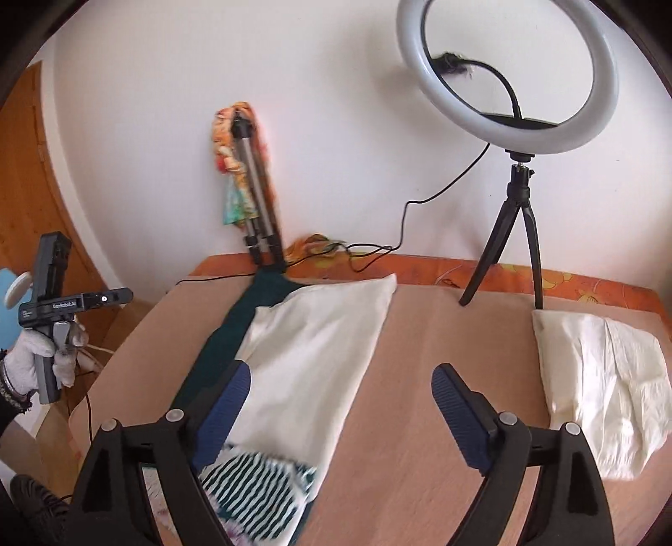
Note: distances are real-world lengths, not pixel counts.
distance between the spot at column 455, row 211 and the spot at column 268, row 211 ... 34cm.
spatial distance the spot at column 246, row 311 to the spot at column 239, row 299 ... 4cm.
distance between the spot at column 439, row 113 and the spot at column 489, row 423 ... 42cm.
